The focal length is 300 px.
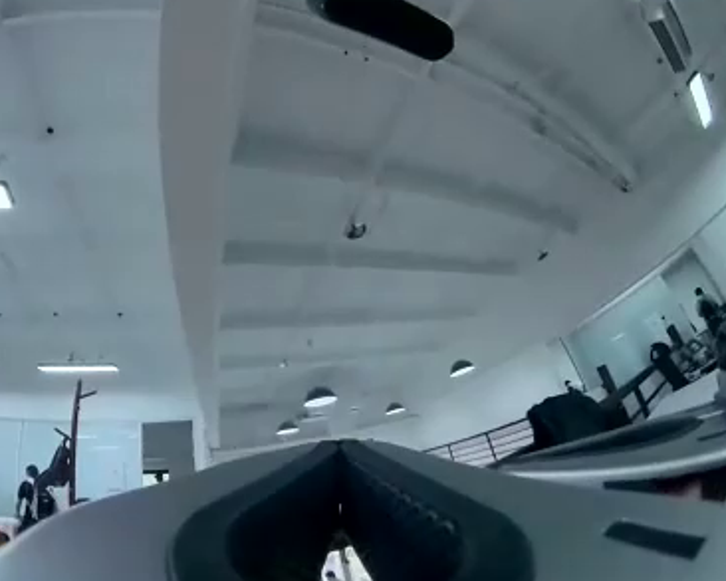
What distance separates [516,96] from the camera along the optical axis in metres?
2.184

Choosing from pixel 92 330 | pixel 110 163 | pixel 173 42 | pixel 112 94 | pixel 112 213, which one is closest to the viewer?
pixel 173 42

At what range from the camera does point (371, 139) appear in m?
2.424

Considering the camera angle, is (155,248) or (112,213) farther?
(155,248)

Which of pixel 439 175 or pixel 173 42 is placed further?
pixel 439 175

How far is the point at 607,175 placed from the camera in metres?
3.305

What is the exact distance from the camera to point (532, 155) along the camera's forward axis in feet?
9.304

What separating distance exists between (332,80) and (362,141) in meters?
0.603

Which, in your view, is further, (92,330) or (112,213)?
(92,330)

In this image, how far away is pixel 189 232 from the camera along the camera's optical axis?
110.5cm

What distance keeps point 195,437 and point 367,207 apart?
4.372 metres

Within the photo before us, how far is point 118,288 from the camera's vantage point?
10.074ft

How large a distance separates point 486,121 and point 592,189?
2227mm

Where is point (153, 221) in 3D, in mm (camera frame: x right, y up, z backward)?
(-2086, 716, -2570)

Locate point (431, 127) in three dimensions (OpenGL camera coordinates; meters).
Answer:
(0.597, 1.386, -2.376)

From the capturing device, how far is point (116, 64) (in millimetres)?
1383

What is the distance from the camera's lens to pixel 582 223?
4028 mm

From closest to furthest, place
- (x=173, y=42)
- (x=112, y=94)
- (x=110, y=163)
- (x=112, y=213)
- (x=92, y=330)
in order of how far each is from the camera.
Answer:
1. (x=173, y=42)
2. (x=112, y=94)
3. (x=110, y=163)
4. (x=112, y=213)
5. (x=92, y=330)

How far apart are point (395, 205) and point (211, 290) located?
213.7 centimetres

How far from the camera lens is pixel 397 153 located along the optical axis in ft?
8.318

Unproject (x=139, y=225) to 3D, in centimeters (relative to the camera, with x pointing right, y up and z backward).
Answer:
(-224.1, 68.2, -254.0)

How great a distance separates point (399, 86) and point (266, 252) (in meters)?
2.154

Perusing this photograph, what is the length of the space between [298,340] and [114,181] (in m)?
3.307
